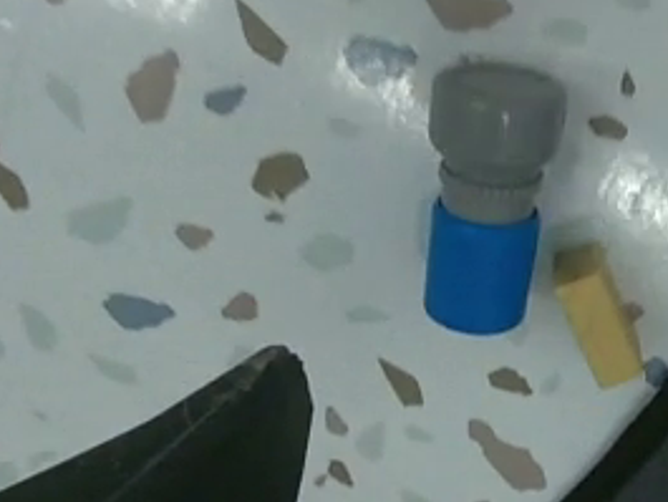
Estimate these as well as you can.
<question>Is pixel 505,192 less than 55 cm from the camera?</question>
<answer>Yep.</answer>
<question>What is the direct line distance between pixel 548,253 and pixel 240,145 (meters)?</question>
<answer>About 0.09 m.</answer>
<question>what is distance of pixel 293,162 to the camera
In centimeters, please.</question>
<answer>About 27 cm.</answer>
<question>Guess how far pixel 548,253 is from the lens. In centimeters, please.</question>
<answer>About 27 cm.</answer>
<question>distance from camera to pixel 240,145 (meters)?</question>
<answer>About 0.27 m.</answer>
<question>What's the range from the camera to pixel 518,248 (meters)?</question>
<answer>About 0.24 m.</answer>
